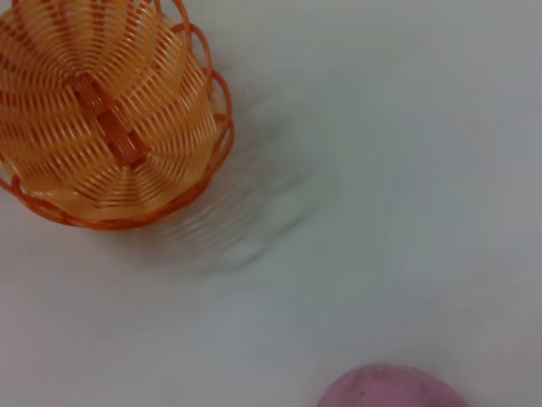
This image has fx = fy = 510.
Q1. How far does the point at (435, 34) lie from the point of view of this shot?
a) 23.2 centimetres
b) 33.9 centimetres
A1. b

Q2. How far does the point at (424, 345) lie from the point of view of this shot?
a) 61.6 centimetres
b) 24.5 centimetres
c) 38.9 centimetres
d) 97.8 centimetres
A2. b

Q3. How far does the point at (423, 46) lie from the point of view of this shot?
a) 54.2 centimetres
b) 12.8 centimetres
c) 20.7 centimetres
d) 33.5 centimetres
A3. d

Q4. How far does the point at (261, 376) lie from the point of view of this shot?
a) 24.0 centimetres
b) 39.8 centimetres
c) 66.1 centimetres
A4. a

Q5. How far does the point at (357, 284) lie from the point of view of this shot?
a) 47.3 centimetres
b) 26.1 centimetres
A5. b

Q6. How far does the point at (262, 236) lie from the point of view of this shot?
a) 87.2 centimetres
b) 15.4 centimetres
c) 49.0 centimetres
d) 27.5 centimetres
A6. d

